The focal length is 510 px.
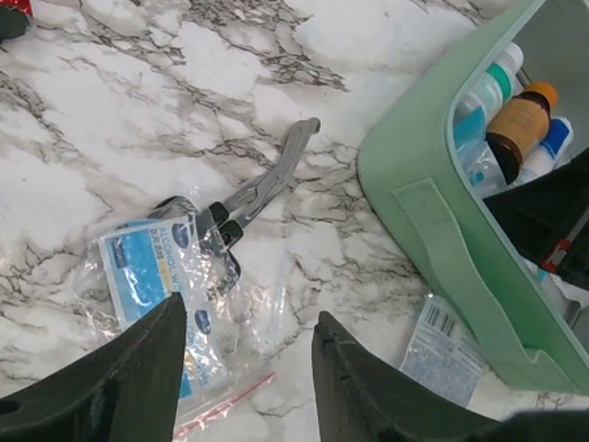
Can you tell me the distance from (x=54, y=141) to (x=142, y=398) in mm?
213

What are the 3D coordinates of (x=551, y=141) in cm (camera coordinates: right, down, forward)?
(21.0, -6.4, 43.6)

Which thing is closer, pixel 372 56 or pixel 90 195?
pixel 90 195

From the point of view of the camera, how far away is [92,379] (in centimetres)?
8.9

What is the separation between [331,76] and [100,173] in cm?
18.1

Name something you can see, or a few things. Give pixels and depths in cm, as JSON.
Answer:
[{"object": "packet", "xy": [147, 273], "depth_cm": 26.7}]

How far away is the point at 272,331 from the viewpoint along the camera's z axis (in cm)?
31.5

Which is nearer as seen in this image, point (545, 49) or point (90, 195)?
point (90, 195)

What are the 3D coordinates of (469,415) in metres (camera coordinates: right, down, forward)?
(0.026, 0.029, 0.076)

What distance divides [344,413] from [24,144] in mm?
243

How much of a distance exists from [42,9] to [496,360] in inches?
14.38

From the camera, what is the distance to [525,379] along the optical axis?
387 mm

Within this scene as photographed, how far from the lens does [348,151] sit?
1.217 ft

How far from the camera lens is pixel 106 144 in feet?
0.93

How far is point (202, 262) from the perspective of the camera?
0.29 meters

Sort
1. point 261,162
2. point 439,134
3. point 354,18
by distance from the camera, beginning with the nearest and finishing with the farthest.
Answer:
point 439,134 → point 261,162 → point 354,18

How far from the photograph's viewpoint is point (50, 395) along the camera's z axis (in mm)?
82

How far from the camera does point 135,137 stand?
29.2 centimetres
